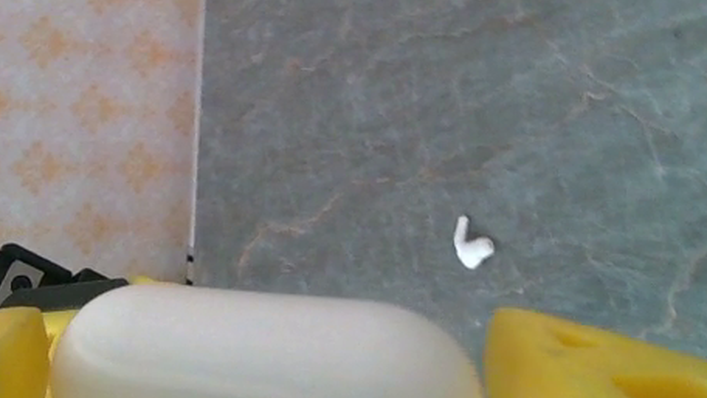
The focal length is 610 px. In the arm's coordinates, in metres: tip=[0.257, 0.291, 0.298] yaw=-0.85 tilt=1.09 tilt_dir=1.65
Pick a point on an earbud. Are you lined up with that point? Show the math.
Earbud: at (472, 251)
Where the gripper would land, going straight down: (267, 337)
Error right in the picture ≈ -0.171 m (as if seen from straight overhead; perspective puts the point's pixel right of the landing spot)
Error up in the picture ≈ -0.022 m (as if seen from straight overhead; perspective puts the point's pixel above the landing spot)
Picture right, in the arm's axes = (cos(yaw), sin(yaw)) = (cos(-0.85), sin(-0.85)) = (0.660, -0.751)
Picture up, in the arm's axes = (-sin(yaw), cos(yaw)) = (0.751, 0.660)
Move = error right · picture right + error up · picture up = -0.171 · (0.660, -0.751) + (-0.022) · (0.751, 0.660) = (-0.129, 0.114) m
New position = tip + move = (0.257, 0.291) + (-0.129, 0.114) = (0.128, 0.405) m
Length of the move = √((-0.129)² + 0.114²) = 0.172 m
Lined up (within 0.02 m)? 0.172 ≥ 0.02, so no
